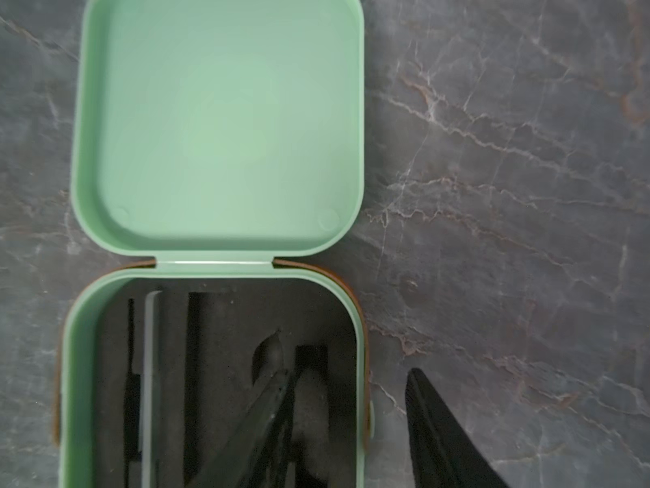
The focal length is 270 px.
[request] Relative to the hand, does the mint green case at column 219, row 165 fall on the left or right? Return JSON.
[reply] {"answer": "left"}
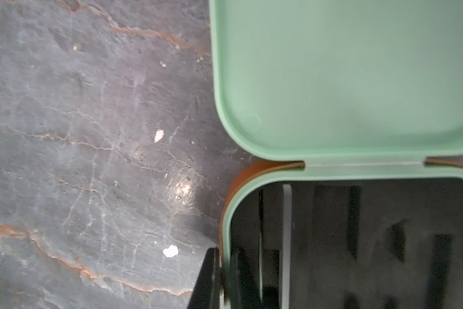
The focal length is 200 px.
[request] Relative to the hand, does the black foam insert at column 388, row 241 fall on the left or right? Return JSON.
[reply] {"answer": "right"}
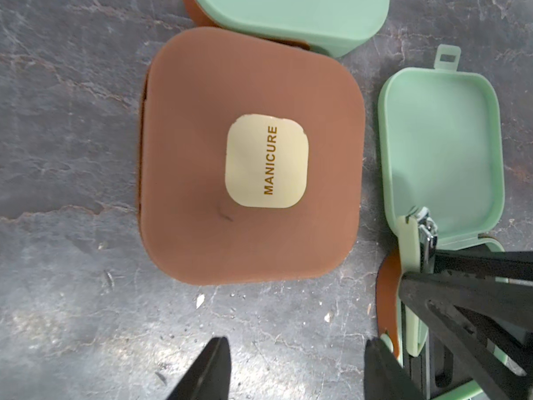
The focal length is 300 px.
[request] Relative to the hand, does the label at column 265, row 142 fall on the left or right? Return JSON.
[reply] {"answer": "left"}
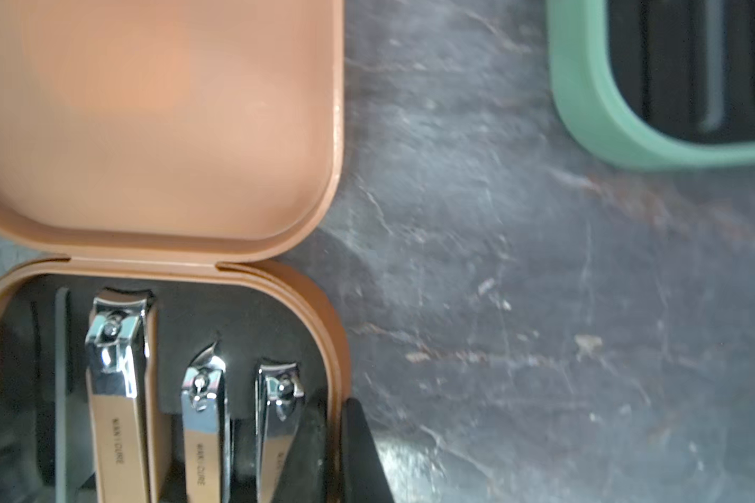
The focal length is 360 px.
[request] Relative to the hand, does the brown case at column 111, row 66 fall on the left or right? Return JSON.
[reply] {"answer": "left"}
